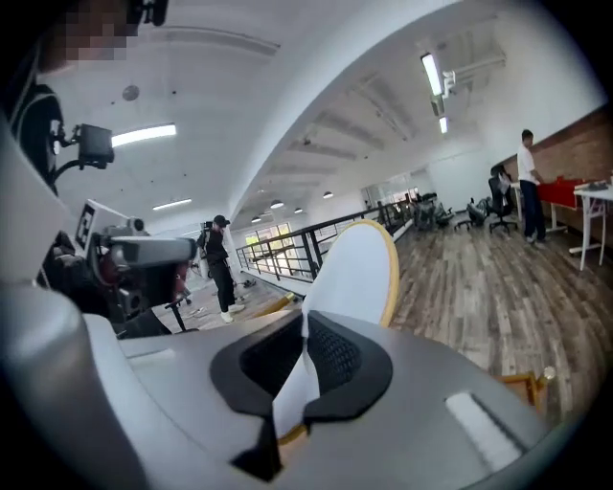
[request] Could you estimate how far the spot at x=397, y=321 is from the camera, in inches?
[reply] That's 41.9 in.
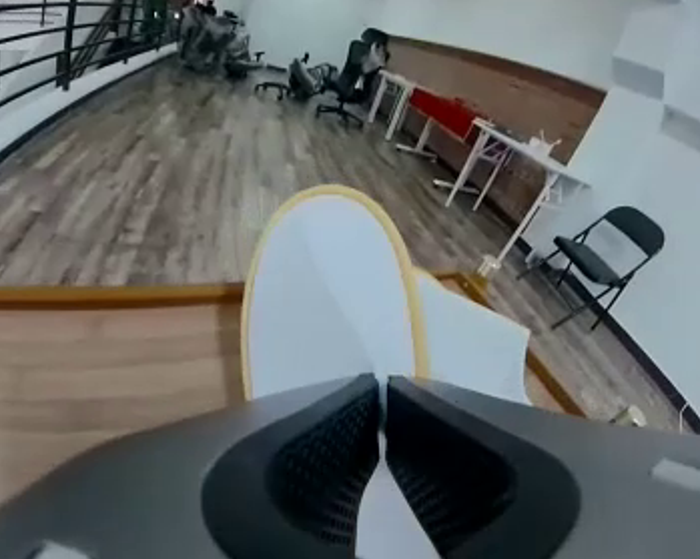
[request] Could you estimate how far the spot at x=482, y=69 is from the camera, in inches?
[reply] That's 102.2 in.
